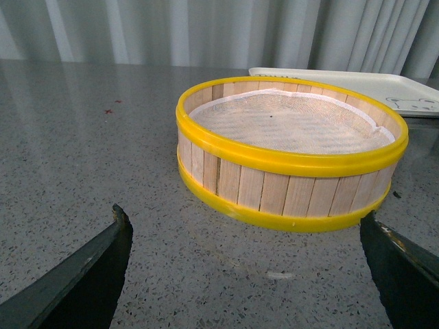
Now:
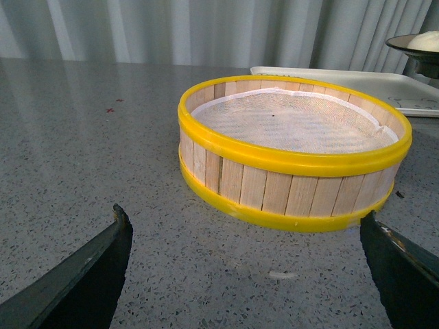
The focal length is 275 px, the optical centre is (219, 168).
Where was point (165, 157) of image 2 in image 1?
[164, 158]
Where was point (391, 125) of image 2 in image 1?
[388, 126]
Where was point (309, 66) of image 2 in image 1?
[307, 67]
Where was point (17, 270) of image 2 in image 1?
[16, 271]
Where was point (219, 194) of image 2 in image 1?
[217, 194]
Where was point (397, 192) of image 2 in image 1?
[394, 192]
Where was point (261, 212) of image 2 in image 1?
[259, 212]
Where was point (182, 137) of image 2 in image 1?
[180, 138]
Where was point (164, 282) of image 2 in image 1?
[163, 282]
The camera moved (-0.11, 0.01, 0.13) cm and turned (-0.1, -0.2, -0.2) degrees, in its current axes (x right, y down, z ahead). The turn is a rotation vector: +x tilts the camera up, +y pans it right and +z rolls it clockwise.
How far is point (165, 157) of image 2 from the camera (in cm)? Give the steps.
Match in image 1: (164, 158)
Lens distortion: small
Corrected for the turn = (164, 158) rotated by (0.1, 0.2, 0.2) degrees = (165, 157)
Parallax in x = 165 - 165 = 0 px, too small to triangulate
Depth by eye ≈ 29.9 cm
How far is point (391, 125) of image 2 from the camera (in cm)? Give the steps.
Match in image 1: (388, 126)
Lens distortion: small
Corrected for the turn = (388, 126) rotated by (0.1, 0.2, 0.2) degrees = (390, 126)
Parallax in x = 390 - 391 = -1 px, too small to triangulate
Depth by eye ≈ 27.0 cm
